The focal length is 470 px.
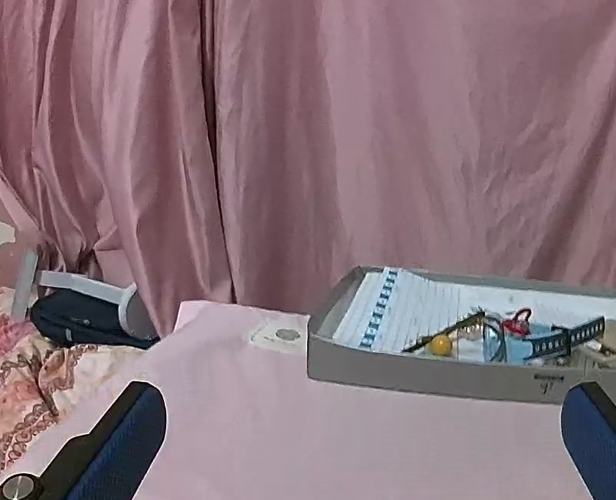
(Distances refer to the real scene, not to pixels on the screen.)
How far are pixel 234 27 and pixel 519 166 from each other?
0.635 m

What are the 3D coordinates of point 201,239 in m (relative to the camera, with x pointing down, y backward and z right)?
(-0.021, -0.903, -0.207)

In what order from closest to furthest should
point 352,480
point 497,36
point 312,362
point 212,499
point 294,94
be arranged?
point 212,499 < point 352,480 < point 312,362 < point 497,36 < point 294,94

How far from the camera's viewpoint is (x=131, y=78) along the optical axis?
33.11 inches

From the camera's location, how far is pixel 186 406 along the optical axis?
296mm

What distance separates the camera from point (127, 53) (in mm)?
847

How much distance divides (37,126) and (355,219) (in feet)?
2.729

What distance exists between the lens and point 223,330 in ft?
1.381

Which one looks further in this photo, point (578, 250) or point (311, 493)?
point (578, 250)

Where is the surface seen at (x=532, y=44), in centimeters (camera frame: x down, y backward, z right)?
(-41.3, -79.1, 43.4)

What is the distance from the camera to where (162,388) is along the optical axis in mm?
316

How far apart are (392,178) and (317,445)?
748mm

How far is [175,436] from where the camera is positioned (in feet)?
0.865

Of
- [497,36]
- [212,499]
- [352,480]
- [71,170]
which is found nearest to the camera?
[212,499]

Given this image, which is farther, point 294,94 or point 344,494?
point 294,94

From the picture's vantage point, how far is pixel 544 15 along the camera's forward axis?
2.524 ft

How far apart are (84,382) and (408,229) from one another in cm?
68.8

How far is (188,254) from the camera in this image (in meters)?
0.899

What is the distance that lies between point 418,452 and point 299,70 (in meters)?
0.853

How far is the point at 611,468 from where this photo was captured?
0.241 ft

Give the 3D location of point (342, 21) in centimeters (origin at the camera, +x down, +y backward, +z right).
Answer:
(-48.9, -92.0, 6.3)

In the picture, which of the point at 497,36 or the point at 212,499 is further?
the point at 497,36
